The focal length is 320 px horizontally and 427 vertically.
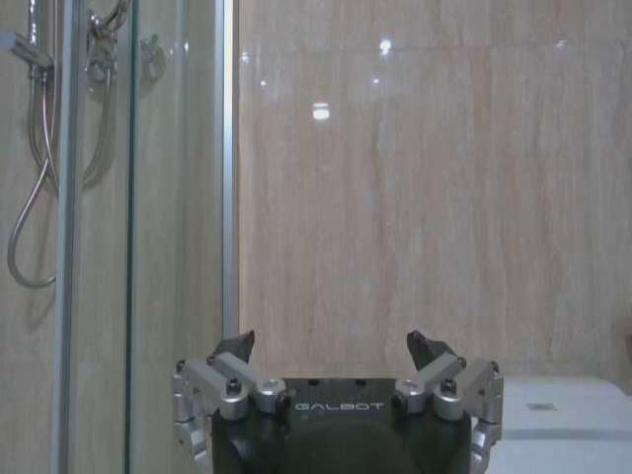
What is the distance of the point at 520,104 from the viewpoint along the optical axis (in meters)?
0.808

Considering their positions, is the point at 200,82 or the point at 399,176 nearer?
the point at 200,82

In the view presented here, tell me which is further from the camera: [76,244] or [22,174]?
[22,174]

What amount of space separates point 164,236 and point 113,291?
5.44 inches

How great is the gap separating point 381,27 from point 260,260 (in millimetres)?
556

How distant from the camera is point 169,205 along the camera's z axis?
0.534 m

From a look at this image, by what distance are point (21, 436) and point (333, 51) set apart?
40.09 inches

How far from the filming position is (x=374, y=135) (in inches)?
32.39

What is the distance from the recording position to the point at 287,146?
832 millimetres

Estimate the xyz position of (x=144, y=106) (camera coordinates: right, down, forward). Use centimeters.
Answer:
(-25.2, -14.5, 46.9)

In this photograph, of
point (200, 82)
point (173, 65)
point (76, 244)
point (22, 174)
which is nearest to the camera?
point (76, 244)

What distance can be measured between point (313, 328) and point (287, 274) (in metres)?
0.118

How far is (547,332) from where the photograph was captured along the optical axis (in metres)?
0.747

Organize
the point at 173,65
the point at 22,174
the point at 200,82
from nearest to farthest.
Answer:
the point at 173,65 → the point at 200,82 → the point at 22,174

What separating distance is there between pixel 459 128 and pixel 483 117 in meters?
0.065

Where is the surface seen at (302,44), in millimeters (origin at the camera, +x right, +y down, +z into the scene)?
(-39, -384, 851)

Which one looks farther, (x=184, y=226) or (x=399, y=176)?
(x=399, y=176)

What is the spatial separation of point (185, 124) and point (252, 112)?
26.4cm

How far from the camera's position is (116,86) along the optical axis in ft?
1.384

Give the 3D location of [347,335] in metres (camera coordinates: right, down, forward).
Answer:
(0.071, 0.175, 0.773)

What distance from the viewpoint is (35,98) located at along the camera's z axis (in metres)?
0.785

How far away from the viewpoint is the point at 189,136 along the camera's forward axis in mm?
626

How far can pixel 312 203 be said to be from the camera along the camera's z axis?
2.673 ft
